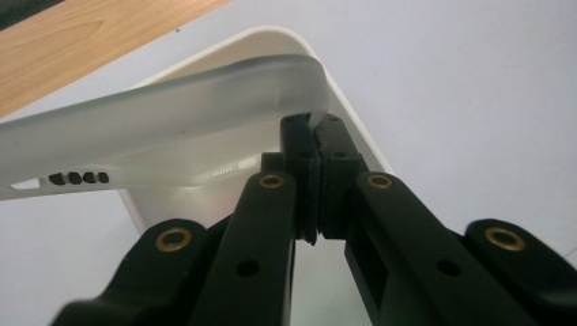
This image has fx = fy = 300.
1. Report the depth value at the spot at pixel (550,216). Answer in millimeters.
203mm.
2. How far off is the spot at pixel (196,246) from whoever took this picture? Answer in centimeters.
6.1cm.
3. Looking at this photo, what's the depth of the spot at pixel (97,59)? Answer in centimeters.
23.9cm.
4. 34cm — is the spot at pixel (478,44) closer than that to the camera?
Yes.
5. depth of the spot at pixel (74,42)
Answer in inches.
9.6in.
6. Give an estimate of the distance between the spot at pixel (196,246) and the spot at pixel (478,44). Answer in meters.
0.267m.
